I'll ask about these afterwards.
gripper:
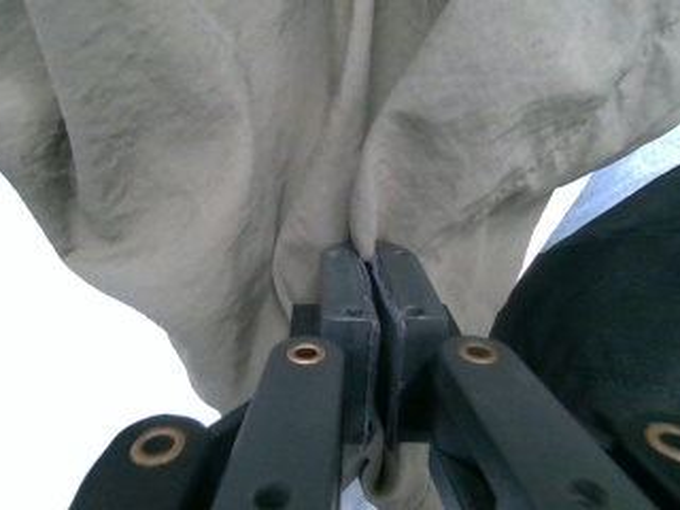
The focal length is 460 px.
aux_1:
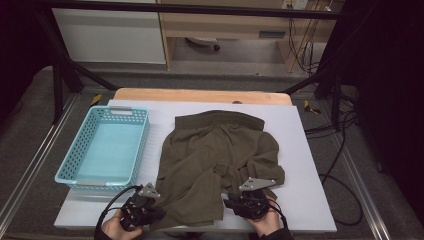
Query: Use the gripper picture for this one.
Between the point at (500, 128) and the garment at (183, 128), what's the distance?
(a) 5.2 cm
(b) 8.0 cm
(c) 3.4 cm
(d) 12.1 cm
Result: (b) 8.0 cm
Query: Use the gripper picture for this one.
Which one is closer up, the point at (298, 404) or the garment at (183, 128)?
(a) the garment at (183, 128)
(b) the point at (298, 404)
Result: (b) the point at (298, 404)
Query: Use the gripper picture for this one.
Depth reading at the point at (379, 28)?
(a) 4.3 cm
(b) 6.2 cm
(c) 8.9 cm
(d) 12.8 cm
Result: (d) 12.8 cm
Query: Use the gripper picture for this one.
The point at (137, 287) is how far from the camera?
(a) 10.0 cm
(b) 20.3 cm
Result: (a) 10.0 cm
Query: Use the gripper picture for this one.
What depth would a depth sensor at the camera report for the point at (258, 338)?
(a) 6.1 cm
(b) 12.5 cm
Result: (b) 12.5 cm
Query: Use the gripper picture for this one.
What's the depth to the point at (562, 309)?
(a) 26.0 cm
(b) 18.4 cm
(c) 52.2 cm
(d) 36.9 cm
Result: (b) 18.4 cm
